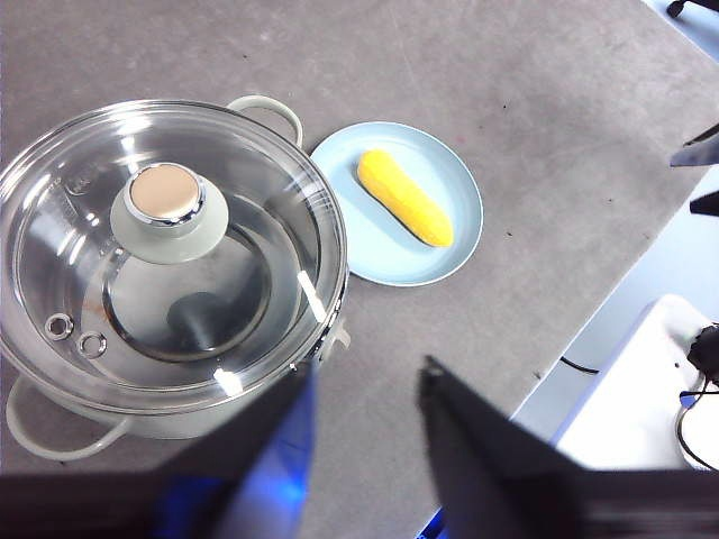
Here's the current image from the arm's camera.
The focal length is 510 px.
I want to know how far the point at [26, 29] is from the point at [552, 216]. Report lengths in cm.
62.6 centimeters
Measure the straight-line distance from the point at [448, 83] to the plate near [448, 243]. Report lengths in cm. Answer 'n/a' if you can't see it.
23.5 centimeters
